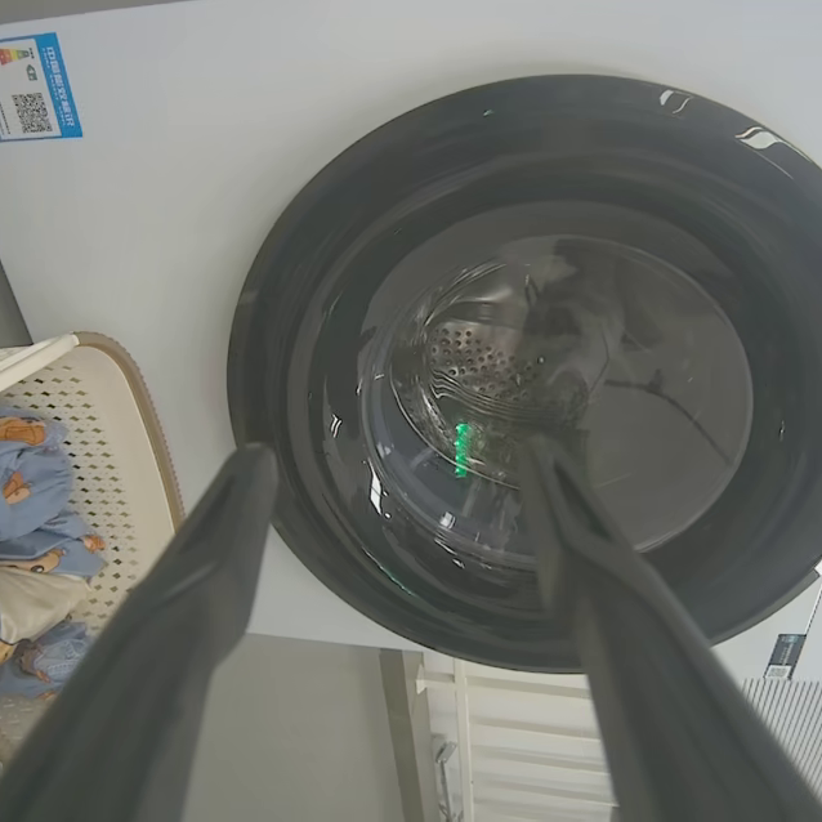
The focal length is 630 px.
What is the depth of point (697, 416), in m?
0.498
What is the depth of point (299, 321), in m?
0.464
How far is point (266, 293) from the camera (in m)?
0.452
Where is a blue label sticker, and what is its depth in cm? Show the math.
Location: (5, 83)
Edge pixels: (0, 40), (12, 140)
Span in pixels = sqrt((12 - 0)**2 + (140 - 40)**2) = 101 px
Real span ~ 6.7 cm
Depth = focal length * real span / span in pixels = 630 * 6.7 / 101 = 41.8 cm
